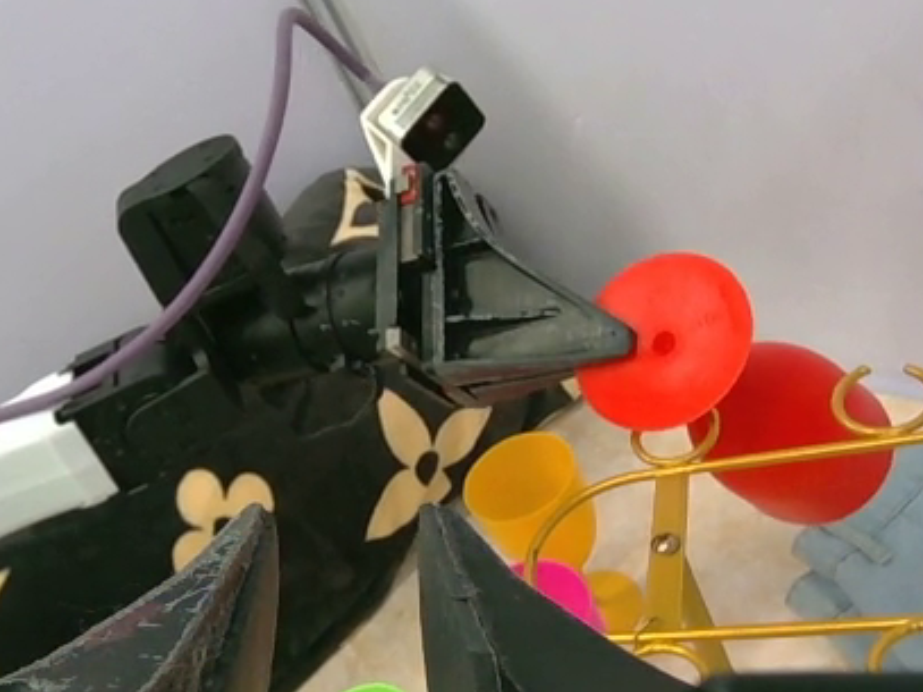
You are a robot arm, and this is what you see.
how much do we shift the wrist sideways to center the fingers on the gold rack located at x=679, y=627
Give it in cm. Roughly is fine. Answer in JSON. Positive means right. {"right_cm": 10}
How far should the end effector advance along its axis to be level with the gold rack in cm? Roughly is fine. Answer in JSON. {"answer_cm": 5}
